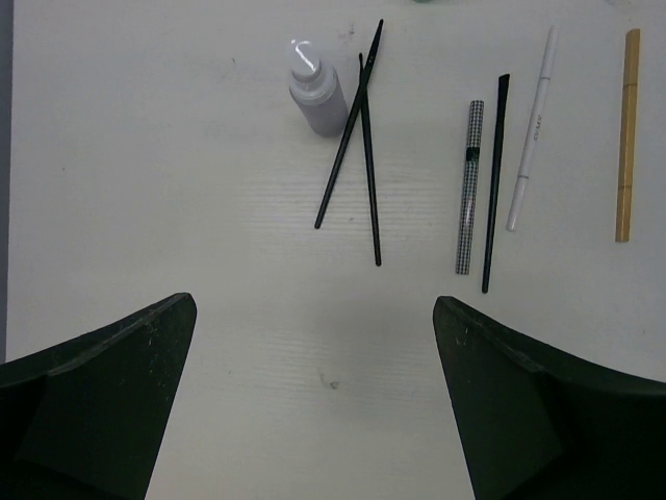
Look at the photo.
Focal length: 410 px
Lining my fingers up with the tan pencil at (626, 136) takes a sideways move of 21.9 centimetres to the right.
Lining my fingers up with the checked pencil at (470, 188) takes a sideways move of 10.9 centimetres to the right.
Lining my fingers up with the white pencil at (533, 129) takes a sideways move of 15.5 centimetres to the right.
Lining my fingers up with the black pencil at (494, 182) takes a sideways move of 12.8 centimetres to the right.
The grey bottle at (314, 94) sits 13.6 centimetres from the gripper's fingertips.
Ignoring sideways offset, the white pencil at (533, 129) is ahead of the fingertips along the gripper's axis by 17.9 centimetres.
